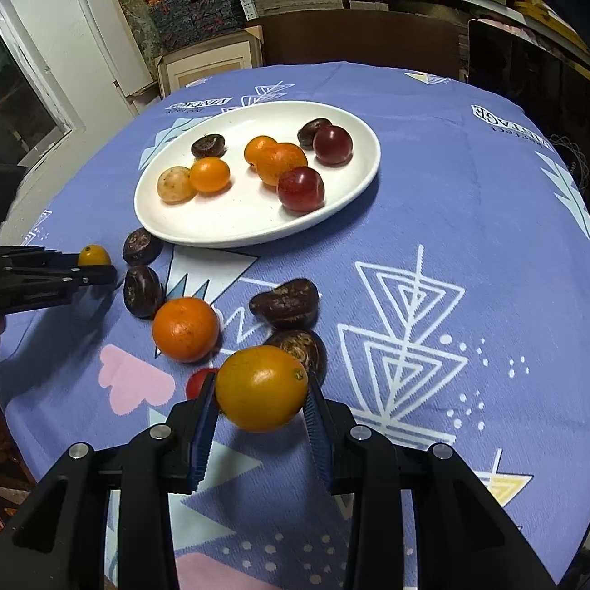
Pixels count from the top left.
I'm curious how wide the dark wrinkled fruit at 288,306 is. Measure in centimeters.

4.3 cm

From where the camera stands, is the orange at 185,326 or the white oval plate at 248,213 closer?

The orange

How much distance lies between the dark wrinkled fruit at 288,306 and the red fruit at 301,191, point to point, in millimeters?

96 mm

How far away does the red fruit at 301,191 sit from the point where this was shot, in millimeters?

198 mm

